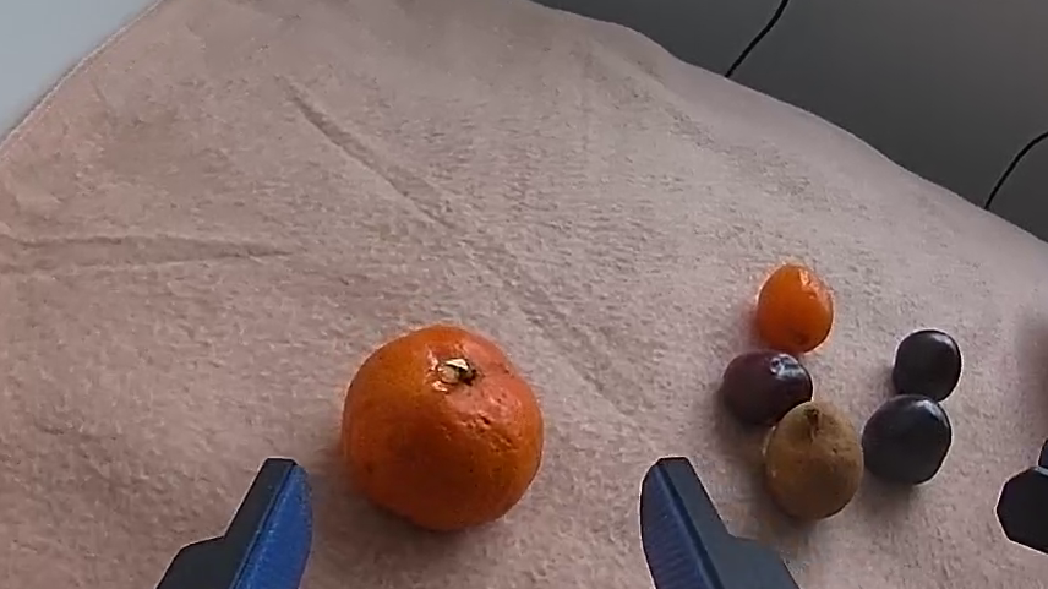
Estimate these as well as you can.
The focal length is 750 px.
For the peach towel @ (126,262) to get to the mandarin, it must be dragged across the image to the right.
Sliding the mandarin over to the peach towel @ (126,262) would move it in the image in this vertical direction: up.
